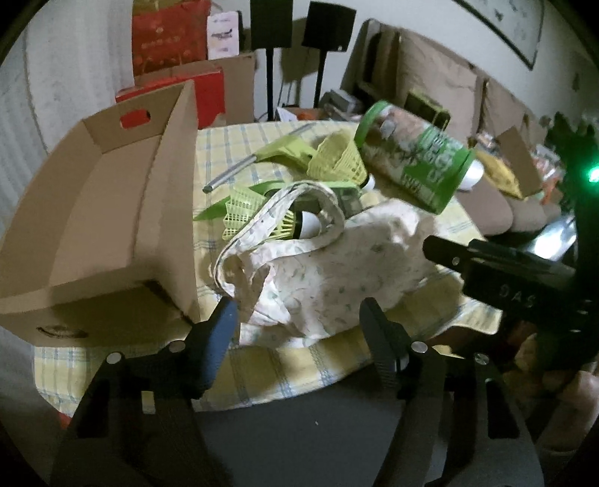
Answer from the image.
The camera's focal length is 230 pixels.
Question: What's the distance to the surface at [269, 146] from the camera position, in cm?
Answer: About 30.4cm from the camera.

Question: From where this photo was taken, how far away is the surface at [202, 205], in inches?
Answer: About 9.1in from the camera.

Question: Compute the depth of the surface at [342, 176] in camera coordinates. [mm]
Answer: It's 237mm away.

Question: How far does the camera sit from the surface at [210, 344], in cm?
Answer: It's about 7.6cm away.

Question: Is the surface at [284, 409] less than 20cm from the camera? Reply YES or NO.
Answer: YES

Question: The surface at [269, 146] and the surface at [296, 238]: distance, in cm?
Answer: roughly 18.9cm

